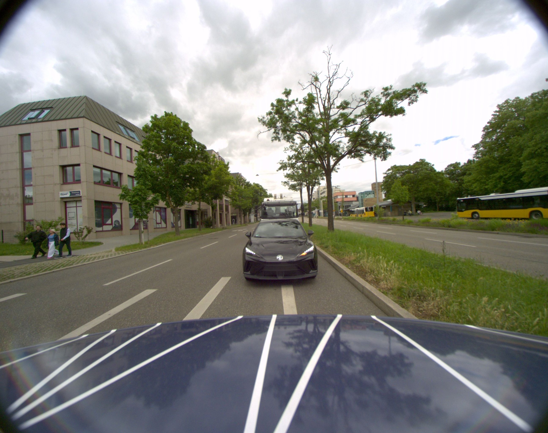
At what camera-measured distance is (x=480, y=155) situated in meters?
26.3

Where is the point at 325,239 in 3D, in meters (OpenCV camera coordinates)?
(2.83, 1.17, 10.77)

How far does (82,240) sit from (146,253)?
821 centimetres

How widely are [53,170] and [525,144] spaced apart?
46.9m

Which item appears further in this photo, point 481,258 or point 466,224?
point 466,224

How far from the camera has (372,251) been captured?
6689 mm

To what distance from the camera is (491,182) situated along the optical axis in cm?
2497

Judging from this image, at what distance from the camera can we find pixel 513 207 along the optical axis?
19906 mm

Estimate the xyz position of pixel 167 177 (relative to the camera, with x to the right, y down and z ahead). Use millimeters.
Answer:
(-9971, -3754, 17757)

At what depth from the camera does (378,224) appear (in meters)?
29.0

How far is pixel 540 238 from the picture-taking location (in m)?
10.7

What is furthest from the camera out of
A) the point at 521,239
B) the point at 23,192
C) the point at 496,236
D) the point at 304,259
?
the point at 23,192

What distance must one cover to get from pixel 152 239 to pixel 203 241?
18.9 ft

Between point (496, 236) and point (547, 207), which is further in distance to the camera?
point (547, 207)

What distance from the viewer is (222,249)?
1099 centimetres

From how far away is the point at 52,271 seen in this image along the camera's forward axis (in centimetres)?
699

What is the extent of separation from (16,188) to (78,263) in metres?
18.9

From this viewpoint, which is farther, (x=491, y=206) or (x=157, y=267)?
(x=491, y=206)

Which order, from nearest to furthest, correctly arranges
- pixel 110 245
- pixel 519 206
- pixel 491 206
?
pixel 110 245 < pixel 519 206 < pixel 491 206

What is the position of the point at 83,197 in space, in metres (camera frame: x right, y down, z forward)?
(-17.20, -1.93, 17.29)

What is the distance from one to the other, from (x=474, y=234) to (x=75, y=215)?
32.6 metres

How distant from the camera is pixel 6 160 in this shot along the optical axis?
18.1 m

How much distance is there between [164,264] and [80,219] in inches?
678
